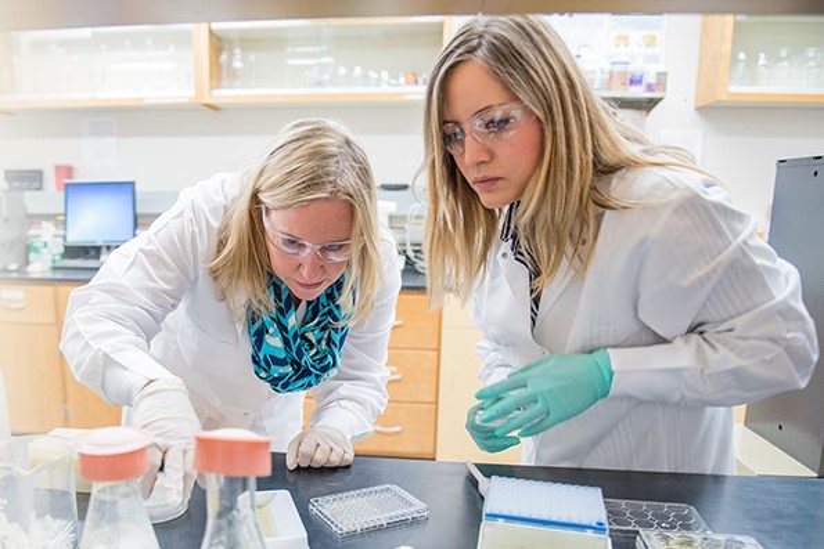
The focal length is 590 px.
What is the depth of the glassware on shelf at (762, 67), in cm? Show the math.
Opposite edges: (764, 51), (761, 87)
Physical size ≈ 16.9 cm
Size in the image = sqrt((764 - 761)^2 + (87 - 51)^2) = 36 px
Depth = focal length * physical size / size in the image = 590 * 16.9 / 36 = 277.0 cm
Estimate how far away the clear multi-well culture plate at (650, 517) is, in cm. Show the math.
Opposite edges: (606, 514), (703, 520)
Physical size ≈ 13.0 cm
Size in the image = sqrt((703 - 606)^2 + (520 - 514)^2) = 97 px
Depth = focal length * physical size / size in the image = 590 * 13.0 / 97 = 79.1 cm
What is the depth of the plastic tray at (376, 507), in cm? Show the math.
Opposite edges: (320, 519), (421, 500)
Physical size ≈ 14.0 cm
Size in the image = sqrt((421 - 320)^2 + (519 - 500)^2) = 103 px
Depth = focal length * physical size / size in the image = 590 * 14.0 / 103 = 80.2 cm
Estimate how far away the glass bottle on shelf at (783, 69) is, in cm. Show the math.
Opposite edges: (782, 47), (782, 87)
Physical size ≈ 18.9 cm
Size in the image = 87 - 47 = 40 px
Depth = focal length * physical size / size in the image = 590 * 18.9 / 40 = 278.8 cm
